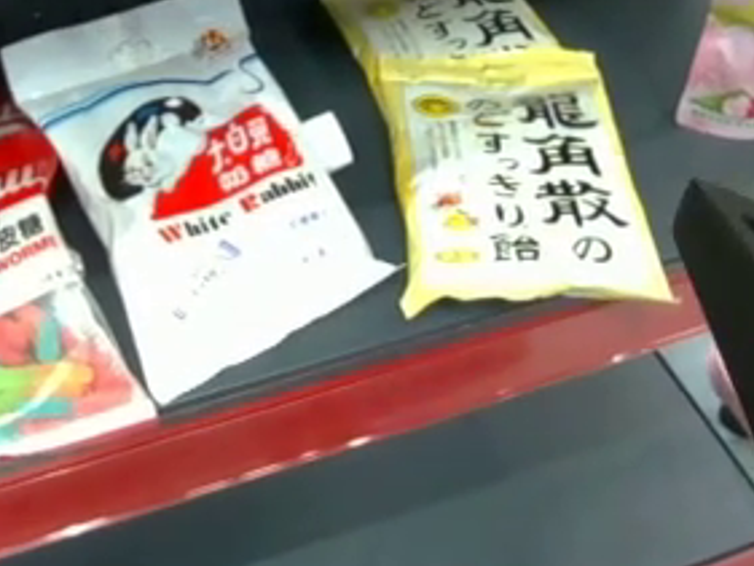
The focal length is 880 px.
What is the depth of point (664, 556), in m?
0.735
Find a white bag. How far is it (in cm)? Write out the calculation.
Location: (148, 92)
Endpoints: (94, 221), (294, 113)
Apparent size = sqrt((294 - 94)^2 + (221 - 113)^2) = 227 px
Physical size ≈ 12.0 cm
Distance = focal length * physical size / apparent size = 880 * 12.0 / 227 = 46.5 cm
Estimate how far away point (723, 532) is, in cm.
74.6
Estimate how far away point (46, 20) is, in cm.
55.6
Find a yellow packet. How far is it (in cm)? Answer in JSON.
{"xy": [524, 215], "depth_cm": 44.3}
